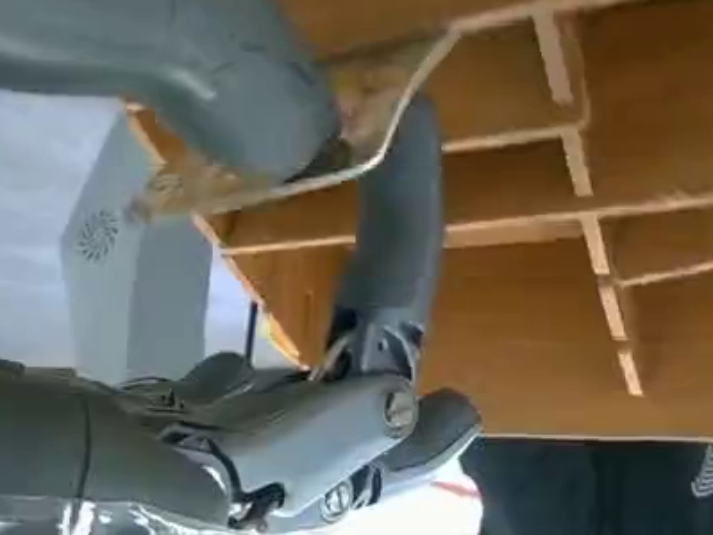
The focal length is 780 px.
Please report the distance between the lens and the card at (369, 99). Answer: The card at (369, 99) has a depth from the camera of 14.4 cm.
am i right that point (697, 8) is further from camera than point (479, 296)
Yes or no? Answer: no
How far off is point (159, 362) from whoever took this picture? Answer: The distance from the camera to point (159, 362) is 129.7 cm.
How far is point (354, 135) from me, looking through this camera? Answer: From the viewpoint of this photo, point (354, 135) is 13.8 cm away.
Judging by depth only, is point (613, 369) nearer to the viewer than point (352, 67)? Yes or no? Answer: no
